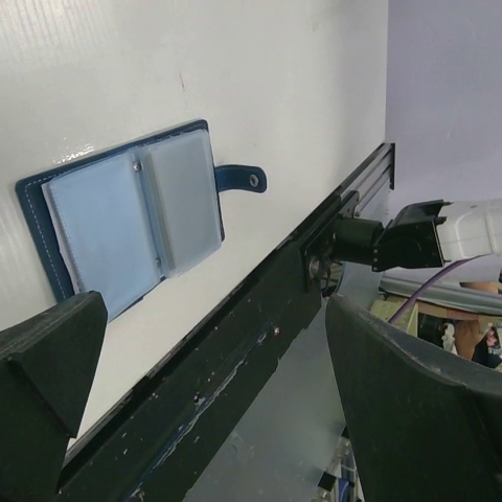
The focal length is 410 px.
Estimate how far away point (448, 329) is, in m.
1.42
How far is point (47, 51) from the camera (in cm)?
20.8
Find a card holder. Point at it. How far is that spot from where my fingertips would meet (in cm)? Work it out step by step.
Where the fingertips would meet: at (213, 299), depth ≈ 15.0 cm
Card holder: at (122, 219), depth ≈ 25.4 cm
Forward = object depth - fingertip depth = 25.4 - 15.0 = 10.4 cm
Right of the fingertips ≈ -5.9 cm
Down from the fingertips ≈ -3.8 cm
Total distance = √(forward² + right² + down²) = √(10.4² + (-5.9)² + (-3.8)²) = 12.5 cm
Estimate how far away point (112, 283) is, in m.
0.26
